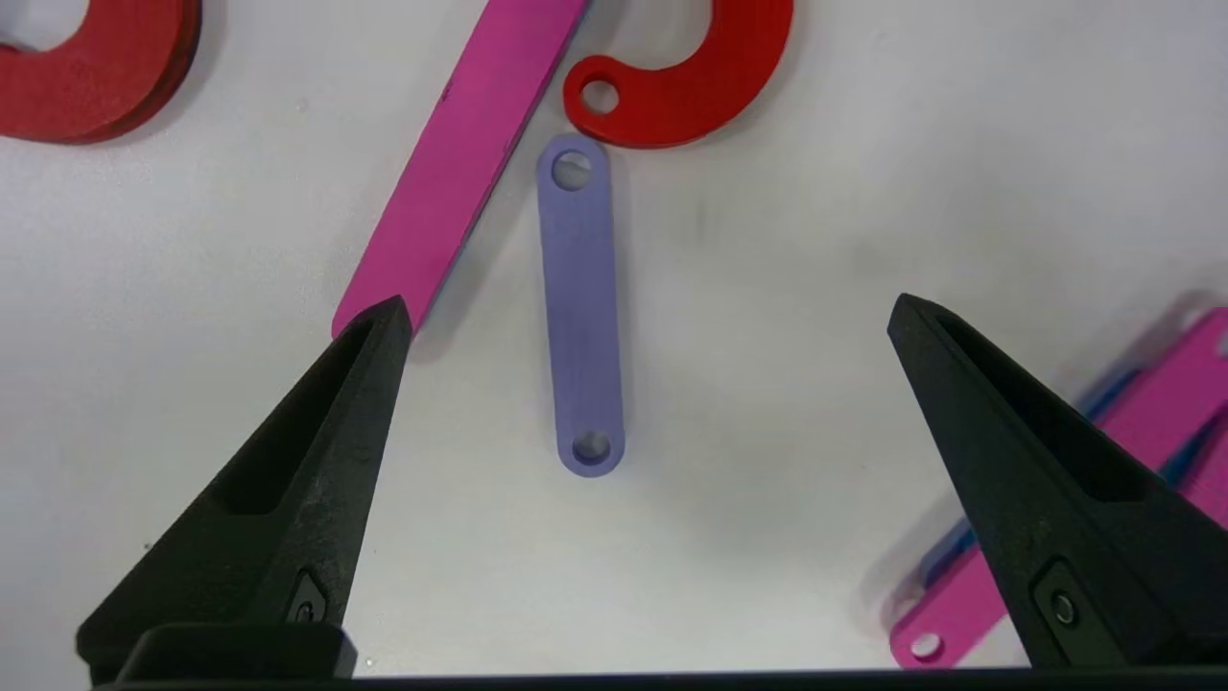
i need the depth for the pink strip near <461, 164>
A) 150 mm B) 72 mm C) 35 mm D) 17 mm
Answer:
A) 150 mm
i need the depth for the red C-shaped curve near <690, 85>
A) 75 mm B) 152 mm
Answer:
B) 152 mm
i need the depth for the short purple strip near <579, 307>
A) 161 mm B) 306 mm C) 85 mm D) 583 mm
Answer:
A) 161 mm
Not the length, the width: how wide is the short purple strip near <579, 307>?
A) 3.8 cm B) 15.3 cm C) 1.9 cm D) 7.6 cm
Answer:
C) 1.9 cm
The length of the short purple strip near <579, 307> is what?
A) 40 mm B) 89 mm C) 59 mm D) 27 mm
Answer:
B) 89 mm
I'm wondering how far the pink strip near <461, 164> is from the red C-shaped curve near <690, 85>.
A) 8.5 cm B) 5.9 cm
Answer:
B) 5.9 cm
